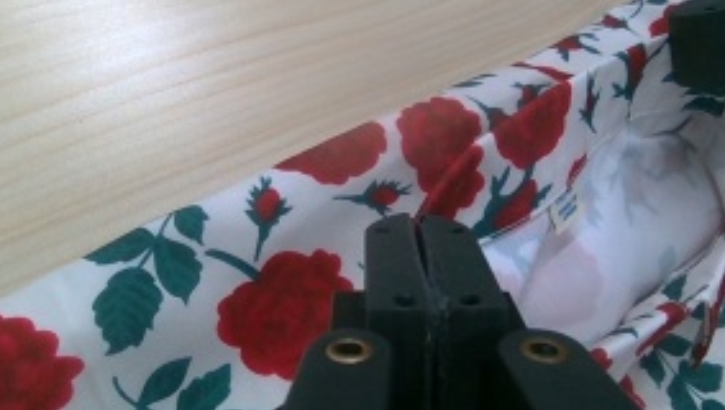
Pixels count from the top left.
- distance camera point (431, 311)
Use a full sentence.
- In this image, the depth of point (431, 311) is roughly 8.0 cm.
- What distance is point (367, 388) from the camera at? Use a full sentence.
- From the look of it, point (367, 388) is 6.4 cm from the camera.
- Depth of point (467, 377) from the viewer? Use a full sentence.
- From where the picture was taken, point (467, 377) is about 7.7 cm away.
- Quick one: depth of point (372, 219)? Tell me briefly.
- The depth of point (372, 219) is 17.9 cm.
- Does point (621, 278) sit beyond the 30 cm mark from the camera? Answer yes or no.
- no
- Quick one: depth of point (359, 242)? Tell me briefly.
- From the lens, point (359, 242) is about 17.6 cm away.
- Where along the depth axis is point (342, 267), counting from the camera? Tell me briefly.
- The camera is separated from point (342, 267) by 17.1 cm.
